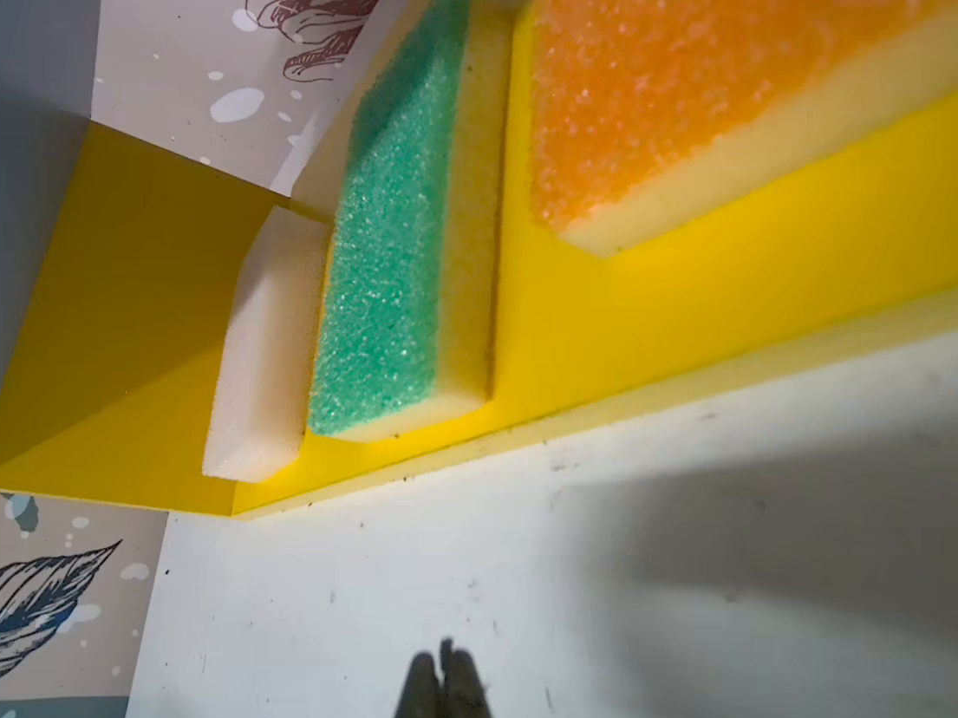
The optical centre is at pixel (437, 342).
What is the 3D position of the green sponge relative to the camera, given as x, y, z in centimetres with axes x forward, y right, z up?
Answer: (13.3, -0.9, -0.6)
